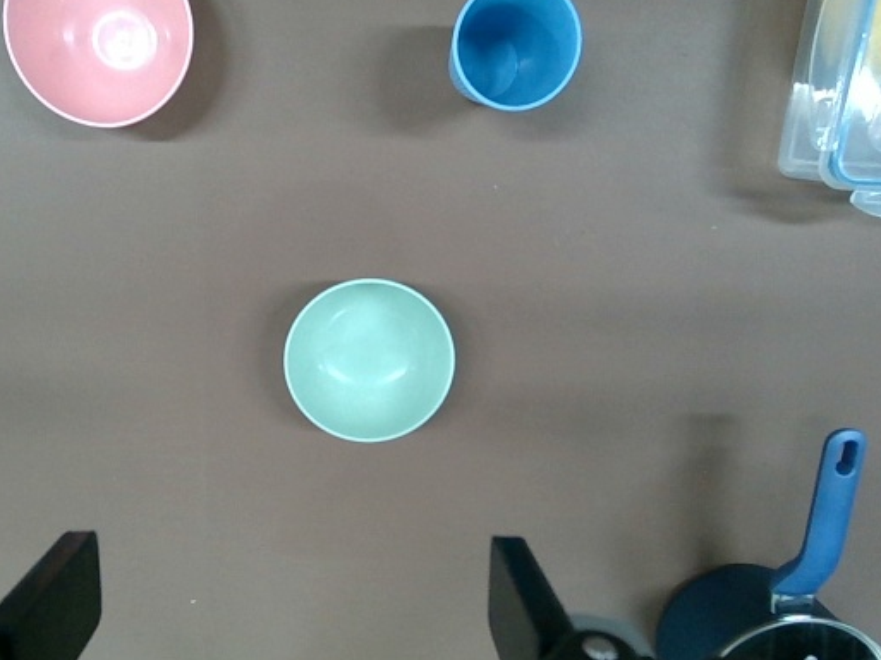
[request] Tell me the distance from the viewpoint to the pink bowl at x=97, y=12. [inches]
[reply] around 19.8 in
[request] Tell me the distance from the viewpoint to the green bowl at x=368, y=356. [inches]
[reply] around 22.9 in
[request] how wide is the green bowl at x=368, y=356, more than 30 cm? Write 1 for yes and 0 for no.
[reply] 0
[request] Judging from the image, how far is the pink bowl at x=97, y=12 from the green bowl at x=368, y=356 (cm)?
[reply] around 34.8 cm
